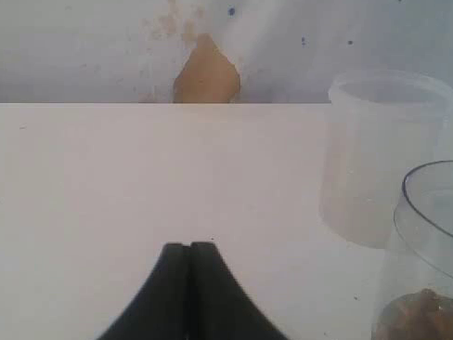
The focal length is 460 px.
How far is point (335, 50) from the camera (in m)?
0.686
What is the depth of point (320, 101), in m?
0.736
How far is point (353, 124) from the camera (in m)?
0.377
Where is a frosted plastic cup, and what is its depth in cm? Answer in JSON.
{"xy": [388, 113], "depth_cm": 35.6}
